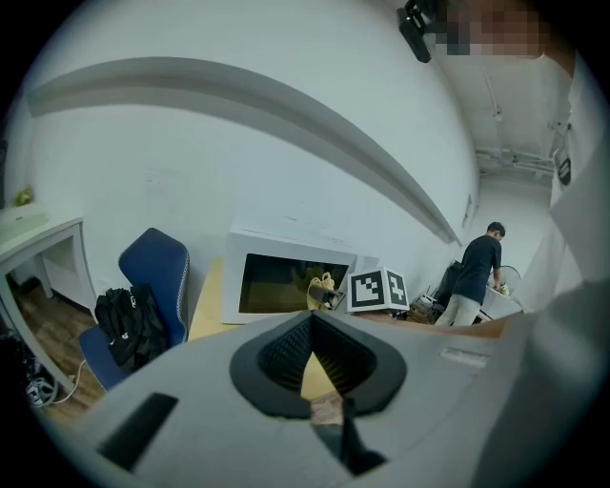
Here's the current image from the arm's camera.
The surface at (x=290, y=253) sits 31 centimetres from the camera.
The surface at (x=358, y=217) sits 90 centimetres from the camera.
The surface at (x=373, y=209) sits 92 centimetres from the camera.
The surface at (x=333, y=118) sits 52 centimetres from the camera.
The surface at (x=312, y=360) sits 30 centimetres from the camera.
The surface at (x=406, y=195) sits 103 centimetres from the camera.
